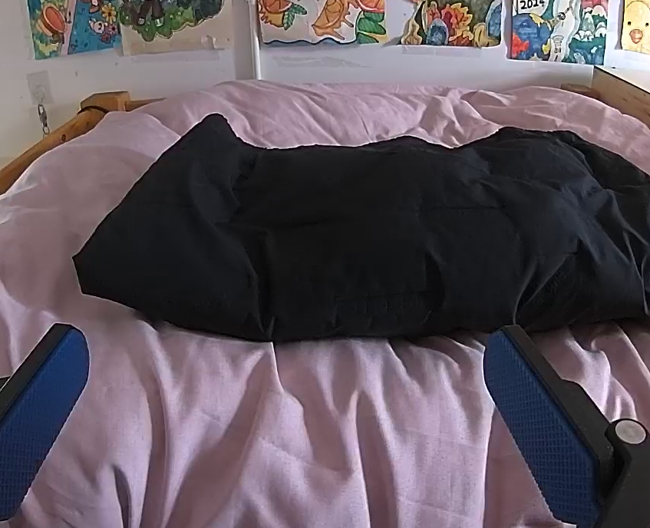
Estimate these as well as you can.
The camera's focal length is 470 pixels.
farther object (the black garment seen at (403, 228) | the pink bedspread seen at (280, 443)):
The black garment
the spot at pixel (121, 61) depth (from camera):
88.7 centimeters
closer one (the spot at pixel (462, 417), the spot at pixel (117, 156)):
The spot at pixel (462, 417)
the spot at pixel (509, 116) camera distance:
75.8 centimeters
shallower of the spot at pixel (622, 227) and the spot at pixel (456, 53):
The spot at pixel (622, 227)
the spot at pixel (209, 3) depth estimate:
82.4 centimeters
